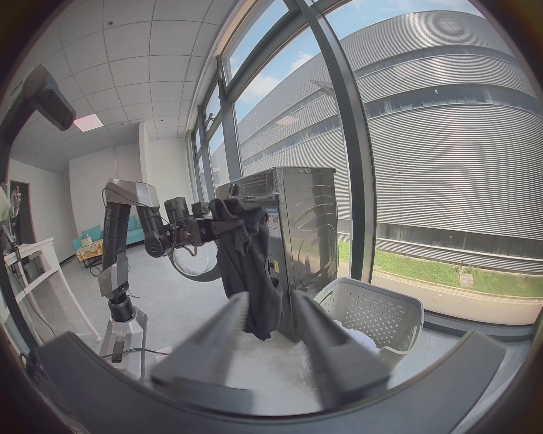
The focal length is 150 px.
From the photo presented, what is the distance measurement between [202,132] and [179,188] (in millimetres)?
2059

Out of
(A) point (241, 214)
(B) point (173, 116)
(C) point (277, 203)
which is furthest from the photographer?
(B) point (173, 116)

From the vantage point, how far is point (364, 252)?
23.61 inches

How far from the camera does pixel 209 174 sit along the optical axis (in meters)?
3.115

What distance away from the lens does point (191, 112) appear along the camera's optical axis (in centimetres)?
276.6

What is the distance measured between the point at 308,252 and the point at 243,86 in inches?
71.61

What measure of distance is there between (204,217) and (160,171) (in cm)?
485.1

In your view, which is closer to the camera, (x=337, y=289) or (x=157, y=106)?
(x=337, y=289)

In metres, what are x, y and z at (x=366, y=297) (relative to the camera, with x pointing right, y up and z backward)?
(0.375, -0.323, -0.469)

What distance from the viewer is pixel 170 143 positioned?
3744mm

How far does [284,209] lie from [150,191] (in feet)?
1.302

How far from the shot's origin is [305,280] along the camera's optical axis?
578 millimetres

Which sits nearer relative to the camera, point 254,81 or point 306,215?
point 306,215

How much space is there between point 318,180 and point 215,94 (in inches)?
110.57

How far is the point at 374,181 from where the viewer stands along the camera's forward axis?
0.576 metres

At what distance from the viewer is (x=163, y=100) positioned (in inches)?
80.48

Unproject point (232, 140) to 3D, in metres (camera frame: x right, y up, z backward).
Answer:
(-0.486, 0.957, -1.711)

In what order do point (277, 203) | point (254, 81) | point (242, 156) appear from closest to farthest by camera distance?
point (277, 203) → point (254, 81) → point (242, 156)

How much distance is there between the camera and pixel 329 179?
0.614 metres

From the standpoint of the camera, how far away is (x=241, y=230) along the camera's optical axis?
27.1cm

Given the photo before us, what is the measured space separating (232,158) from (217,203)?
66.97 inches

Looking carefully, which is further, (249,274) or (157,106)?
(157,106)

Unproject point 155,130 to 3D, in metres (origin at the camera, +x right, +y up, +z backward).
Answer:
(-3.176, 2.355, -3.045)
